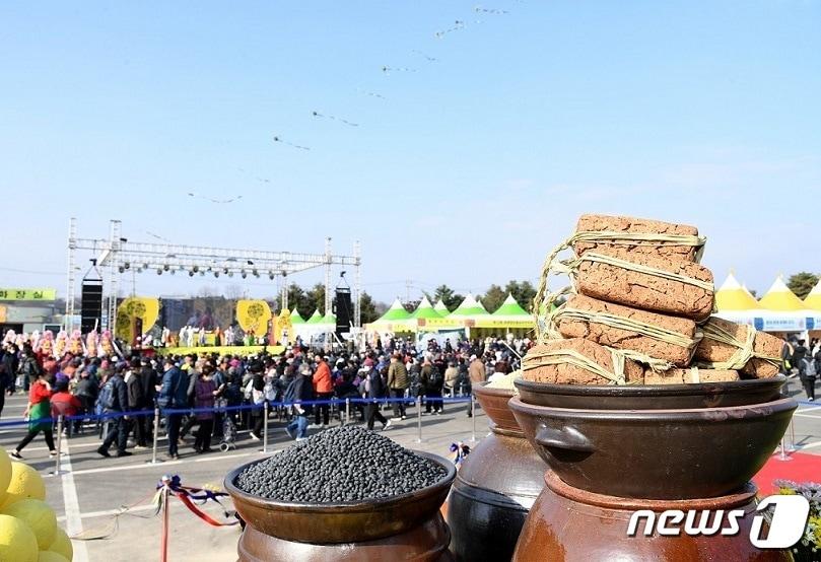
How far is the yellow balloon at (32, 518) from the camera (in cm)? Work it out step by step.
Edges: (7, 504), (51, 544)
True size: about 28.9 cm
Size in pixels = sqrt((51 - 7)^2 + (544 - 504)^2) = 59 px
Focal length: about 600 px
Depth = focal length * true size / size in pixels = 600 * 28.9 / 59 = 293.9 cm
